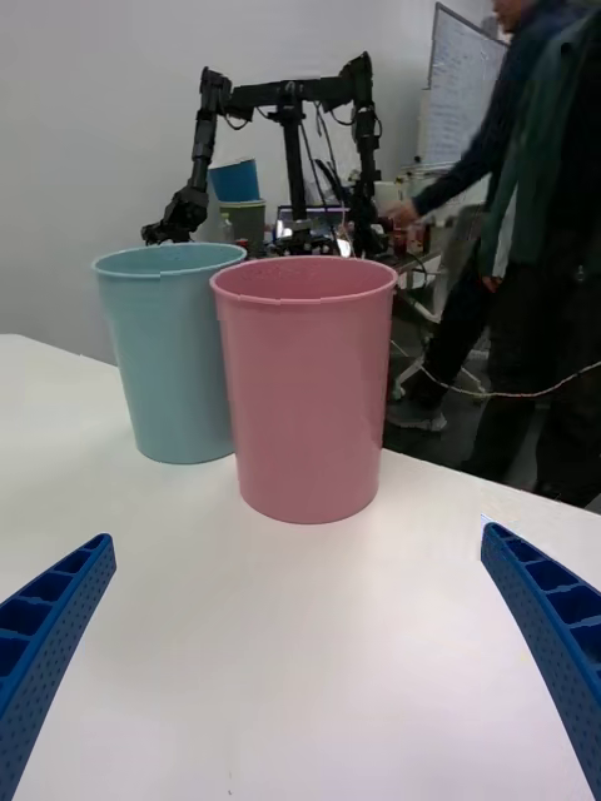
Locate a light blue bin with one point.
(168,362)
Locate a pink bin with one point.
(304,388)
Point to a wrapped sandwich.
Can't see any wrapped sandwich.
